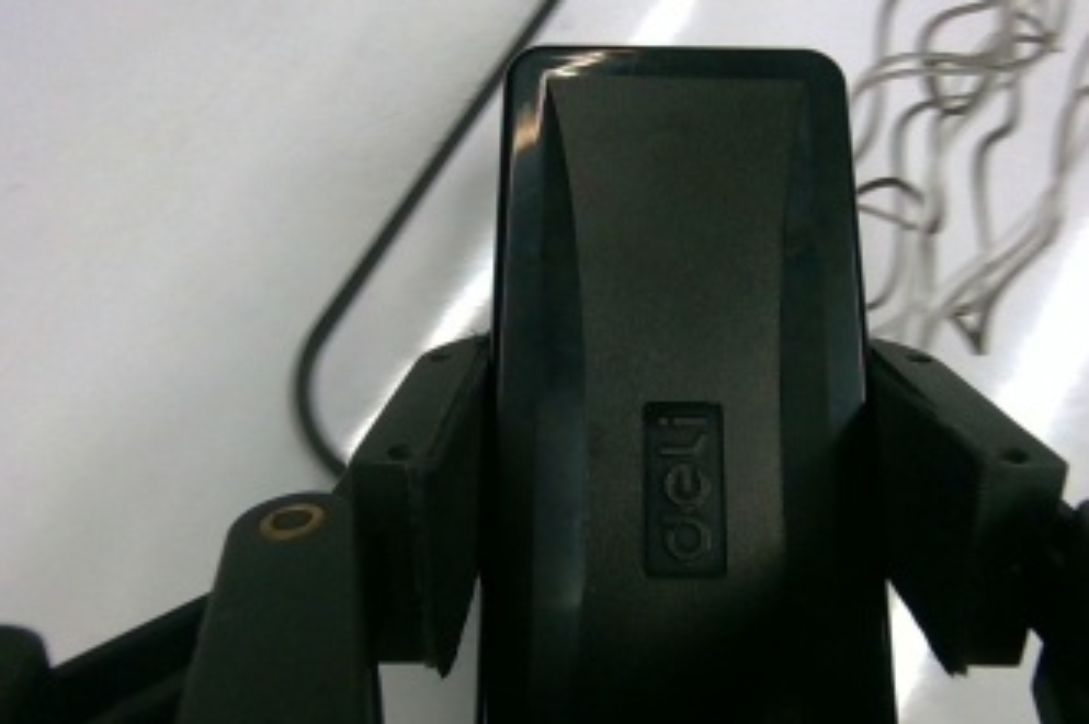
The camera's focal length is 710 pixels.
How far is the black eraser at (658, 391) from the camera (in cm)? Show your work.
Physical size ≈ 4.1 cm
Endpoints: (495, 391), (860, 391)
Apparent size = 860 - 495 = 365 px
Depth = focal length × physical size / apparent size = 710 × 4.1 / 365 = 8.0 cm
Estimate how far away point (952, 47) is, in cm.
13.2
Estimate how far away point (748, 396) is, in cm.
7.9
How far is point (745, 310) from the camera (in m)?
0.082
